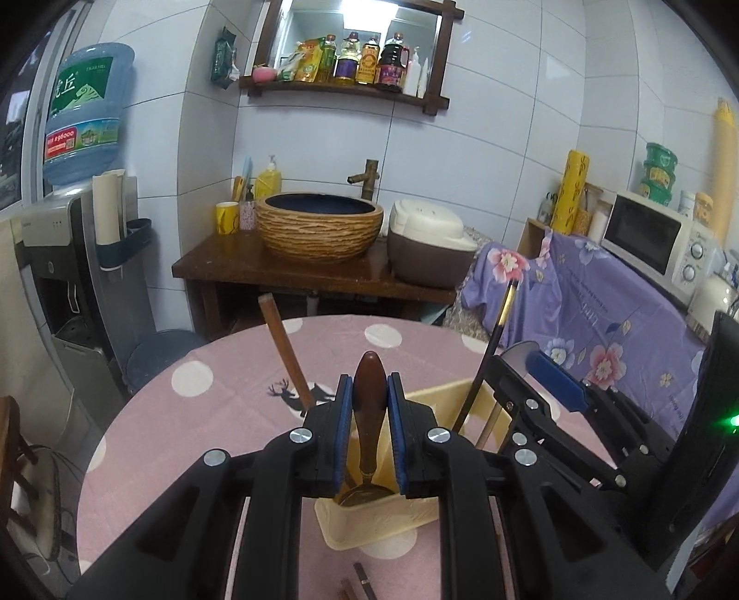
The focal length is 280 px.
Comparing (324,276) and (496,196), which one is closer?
(324,276)

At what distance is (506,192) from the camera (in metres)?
1.054

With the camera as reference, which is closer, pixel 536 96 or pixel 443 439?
pixel 443 439

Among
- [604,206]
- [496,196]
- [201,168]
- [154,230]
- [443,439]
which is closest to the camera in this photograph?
[443,439]

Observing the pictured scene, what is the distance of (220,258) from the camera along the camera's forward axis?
707 millimetres

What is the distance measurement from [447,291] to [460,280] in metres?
0.047

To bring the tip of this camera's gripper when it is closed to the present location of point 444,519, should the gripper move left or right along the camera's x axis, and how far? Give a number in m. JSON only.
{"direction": "right", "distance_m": 0.018}

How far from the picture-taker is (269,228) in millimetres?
692

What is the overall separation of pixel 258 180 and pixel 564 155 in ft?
4.388

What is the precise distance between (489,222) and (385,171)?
50.7 centimetres

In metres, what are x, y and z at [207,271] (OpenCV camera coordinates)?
(-0.430, -0.100, 0.656)

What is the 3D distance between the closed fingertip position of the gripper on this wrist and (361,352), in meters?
0.343

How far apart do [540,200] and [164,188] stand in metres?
1.455

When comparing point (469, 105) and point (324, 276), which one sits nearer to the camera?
point (324, 276)

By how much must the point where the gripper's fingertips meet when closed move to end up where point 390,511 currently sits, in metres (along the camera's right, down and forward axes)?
(0.013, 0.092, 0.014)

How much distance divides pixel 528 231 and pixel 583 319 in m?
0.545

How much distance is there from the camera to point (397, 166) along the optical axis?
988 mm

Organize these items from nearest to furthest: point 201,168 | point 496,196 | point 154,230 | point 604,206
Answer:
point 154,230, point 201,168, point 604,206, point 496,196

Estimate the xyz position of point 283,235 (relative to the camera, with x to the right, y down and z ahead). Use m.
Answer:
(-0.222, -0.190, 0.683)

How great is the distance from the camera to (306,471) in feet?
0.224

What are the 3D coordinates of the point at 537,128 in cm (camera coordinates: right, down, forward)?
(73.4, -79.5, 89.0)

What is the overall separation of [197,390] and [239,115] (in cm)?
101.6

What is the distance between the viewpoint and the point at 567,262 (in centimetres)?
85.5

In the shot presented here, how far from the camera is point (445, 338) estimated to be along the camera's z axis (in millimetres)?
542

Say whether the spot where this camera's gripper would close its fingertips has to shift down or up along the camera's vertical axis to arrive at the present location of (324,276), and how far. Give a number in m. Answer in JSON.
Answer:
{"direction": "up", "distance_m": 0.118}

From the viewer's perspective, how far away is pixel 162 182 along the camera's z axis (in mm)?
568

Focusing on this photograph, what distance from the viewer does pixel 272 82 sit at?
0.702m
